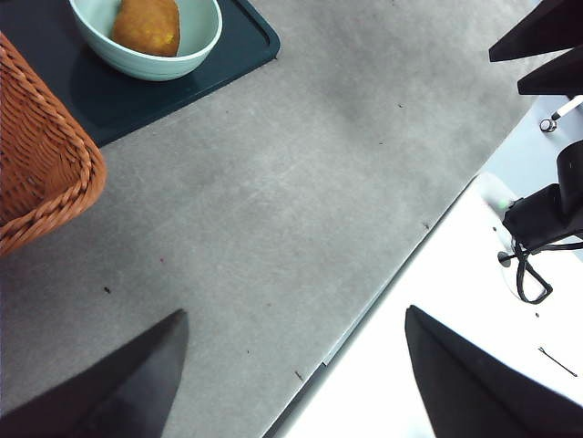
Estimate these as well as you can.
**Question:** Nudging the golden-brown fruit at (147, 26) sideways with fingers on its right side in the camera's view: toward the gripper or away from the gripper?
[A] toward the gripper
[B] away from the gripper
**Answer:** B

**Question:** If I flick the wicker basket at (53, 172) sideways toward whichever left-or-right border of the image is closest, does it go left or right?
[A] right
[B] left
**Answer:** B

